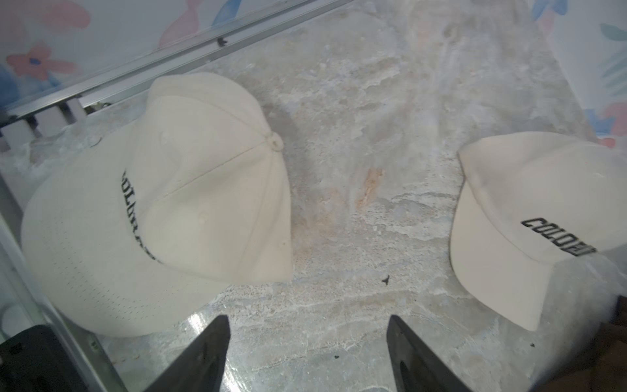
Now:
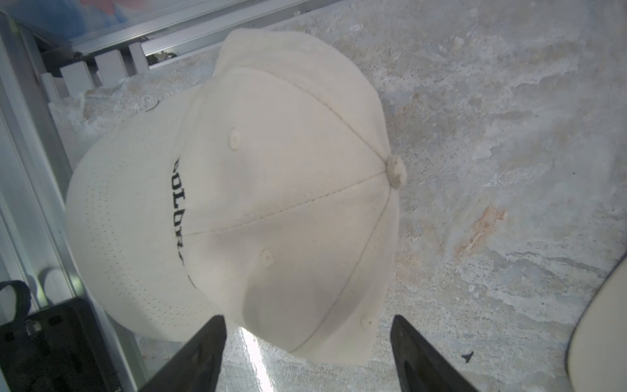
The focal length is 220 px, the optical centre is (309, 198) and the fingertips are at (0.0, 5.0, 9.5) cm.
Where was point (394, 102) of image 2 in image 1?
[288, 110]
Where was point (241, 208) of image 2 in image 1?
[175, 178]
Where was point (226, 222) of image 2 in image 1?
[166, 191]
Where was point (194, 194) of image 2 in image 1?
[141, 188]
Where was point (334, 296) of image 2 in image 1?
[251, 224]
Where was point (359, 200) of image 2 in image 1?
[252, 160]
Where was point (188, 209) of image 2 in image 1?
[138, 200]
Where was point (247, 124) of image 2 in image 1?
[173, 130]
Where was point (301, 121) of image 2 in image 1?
[209, 122]
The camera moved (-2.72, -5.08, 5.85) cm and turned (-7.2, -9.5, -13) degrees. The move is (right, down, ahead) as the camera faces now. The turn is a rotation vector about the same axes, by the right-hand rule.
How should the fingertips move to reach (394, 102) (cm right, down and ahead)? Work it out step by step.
Match in image 1: (288, 110)
Lens distortion: small
Corrected for the turn = (288, 110) rotated by (7.2, 9.5, 13) degrees = (349, 77)
Parallax in x = 349 − 394 = -45 px
Pixels from centre = 349 − 309 = 40 px
Depth = (focal length × move right − pixels from centre × move ahead) ÷ parallax = (220 × (-2.72) − 40 × 5.85) ÷ (-45) = (-598.4 − 234) ÷ (-45) = -832.4 ÷ (-45) = 18.5 cm
Right of the camera ≈ 7.2 cm
Down from the camera ≈ -7.6 cm
From the fingertips = (right, down, depth) − fingertips = (7.2, -7.6, 18.5) − (0.0, 5.0, 9.5) = (7.2, -12.6, 9.0) cm
Would the fingertips close on that exact spot? no
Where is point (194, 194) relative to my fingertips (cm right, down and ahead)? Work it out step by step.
Match in image 1: (141, 188)
Lens distortion: small
Corrected for the turn = (141, 188) rotated by (7.2, 9.5, 13) degrees = (198, 132)
Parallax in y = 132 − 194 = -62 px
Pixels from centre = 132 − 198 = -66 px
Depth = (focal length × move down − pixels from centre × move ahead) ÷ parallax = (220 × (-5.08) − (-66) × 5.85) ÷ (-62) = (-1117.6 − (-386.1)) ÷ (-62) = -731.5 ÷ (-62) = 11.8 cm
Right of the camera = (x − centre x) × depth ÷ focal length = (194 − 309) × 11.8 ÷ 220 = -6.2 cm
Down from the camera = (y − centre y) × depth ÷ focal length = (194 − 198) × 11.8 ÷ 220 = -0.2 cm
From the fingertips = (right, down, depth) − fingertips = (-6.2, -0.2, 11.8) − (0.0, 5.0, 9.5) = (-6.2, -5.2, 2.3) cm
Would the fingertips close on that exact spot? no
